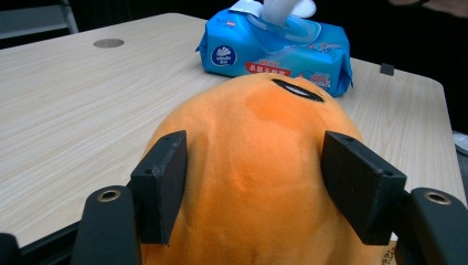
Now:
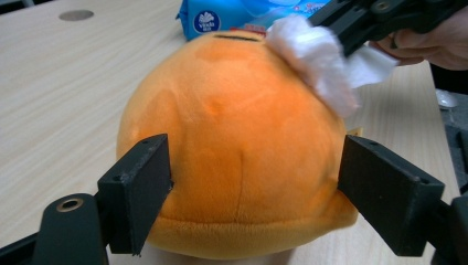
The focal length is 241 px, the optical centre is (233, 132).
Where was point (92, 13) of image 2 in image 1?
[122, 42]
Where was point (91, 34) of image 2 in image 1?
[118, 60]
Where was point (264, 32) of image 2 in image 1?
[279, 68]
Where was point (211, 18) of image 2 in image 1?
[228, 52]
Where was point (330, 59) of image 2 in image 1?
moved
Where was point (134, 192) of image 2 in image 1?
on the gripper
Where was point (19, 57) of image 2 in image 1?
[52, 77]
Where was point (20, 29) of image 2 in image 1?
[59, 53]
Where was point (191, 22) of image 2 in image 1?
[209, 55]
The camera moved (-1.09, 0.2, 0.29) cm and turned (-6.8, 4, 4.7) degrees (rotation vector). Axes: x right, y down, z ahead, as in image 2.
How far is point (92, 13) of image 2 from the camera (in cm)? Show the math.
In image 1: (122, 42)
Lens distortion: small
With the camera's turn undone = (122, 42) rotated by (6.8, -4, -4.7) degrees = (85, 15)
Disparity in x = 85 - 92 = -7 px, too small to triangulate
Estimated depth ≈ 38.3 cm
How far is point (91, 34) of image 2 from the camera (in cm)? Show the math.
In image 1: (118, 60)
Lens distortion: small
With the camera's turn undone = (118, 60) rotated by (6.8, -4, -4.7) degrees = (84, 35)
Disparity in x = 84 - 91 = -7 px, too small to triangulate
Estimated depth ≈ 33.1 cm
